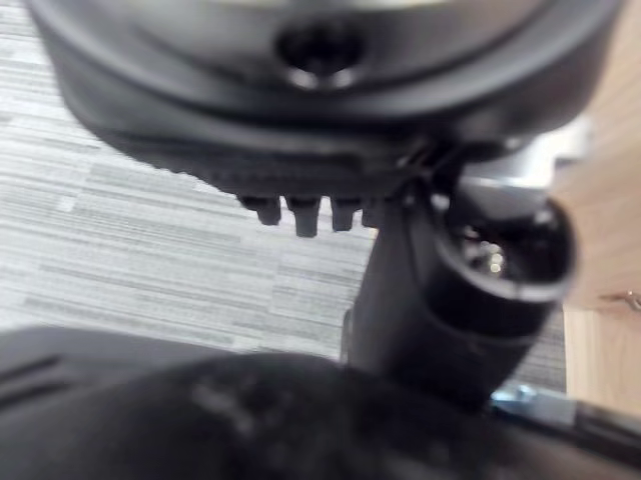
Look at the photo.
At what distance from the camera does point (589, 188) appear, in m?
0.290 metres
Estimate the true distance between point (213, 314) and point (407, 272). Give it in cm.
58.7 centimetres
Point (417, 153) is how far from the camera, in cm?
5.3 centimetres
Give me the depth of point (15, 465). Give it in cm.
4.3 centimetres
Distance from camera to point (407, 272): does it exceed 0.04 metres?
yes
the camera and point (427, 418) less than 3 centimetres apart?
no
